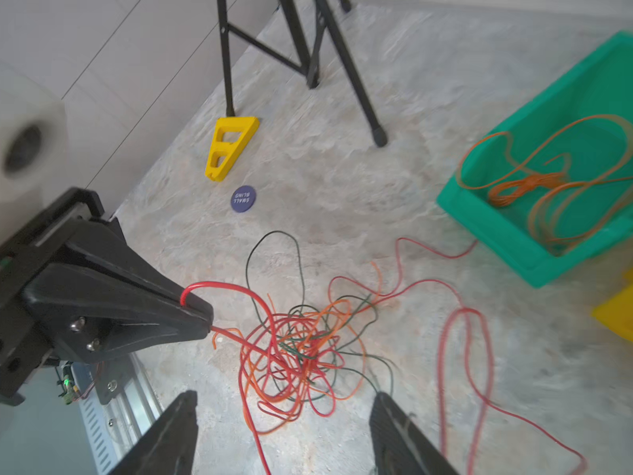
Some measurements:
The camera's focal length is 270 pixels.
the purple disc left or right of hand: left
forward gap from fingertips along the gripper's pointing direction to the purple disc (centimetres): 39.6
